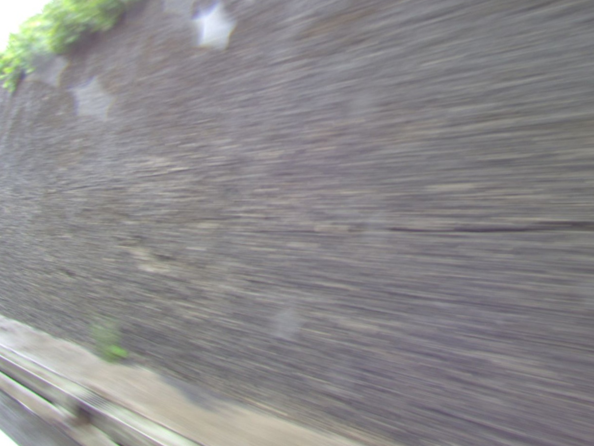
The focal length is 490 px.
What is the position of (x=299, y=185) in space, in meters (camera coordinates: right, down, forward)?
(0.03, -0.29, 3.91)

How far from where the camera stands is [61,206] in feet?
25.9

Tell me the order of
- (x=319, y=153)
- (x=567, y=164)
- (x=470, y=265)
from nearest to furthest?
(x=567, y=164), (x=470, y=265), (x=319, y=153)

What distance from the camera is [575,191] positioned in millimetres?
2446

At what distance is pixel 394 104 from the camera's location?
3.43 metres

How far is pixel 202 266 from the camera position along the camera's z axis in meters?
4.68

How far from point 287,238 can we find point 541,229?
73.8 inches

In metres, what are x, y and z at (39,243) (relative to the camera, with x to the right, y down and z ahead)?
(-4.01, 0.31, 7.95)

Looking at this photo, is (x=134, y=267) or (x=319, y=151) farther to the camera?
(x=134, y=267)

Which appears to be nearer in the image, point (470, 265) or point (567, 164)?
point (567, 164)

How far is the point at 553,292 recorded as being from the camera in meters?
2.40

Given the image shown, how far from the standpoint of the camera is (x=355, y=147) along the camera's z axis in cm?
364

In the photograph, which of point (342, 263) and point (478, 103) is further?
point (342, 263)

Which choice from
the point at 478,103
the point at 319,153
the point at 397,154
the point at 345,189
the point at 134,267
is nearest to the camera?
the point at 478,103

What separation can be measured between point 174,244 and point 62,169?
4.29m

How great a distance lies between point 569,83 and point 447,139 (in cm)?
76

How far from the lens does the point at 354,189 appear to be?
3556 millimetres

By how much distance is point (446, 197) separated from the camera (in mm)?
3014

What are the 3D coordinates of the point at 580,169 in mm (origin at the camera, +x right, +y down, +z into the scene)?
(1475, -272, 2460)

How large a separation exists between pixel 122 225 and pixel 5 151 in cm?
729

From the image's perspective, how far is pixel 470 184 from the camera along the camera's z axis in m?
2.92

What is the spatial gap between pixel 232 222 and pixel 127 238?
1920mm

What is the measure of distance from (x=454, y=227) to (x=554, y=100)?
2.89 feet
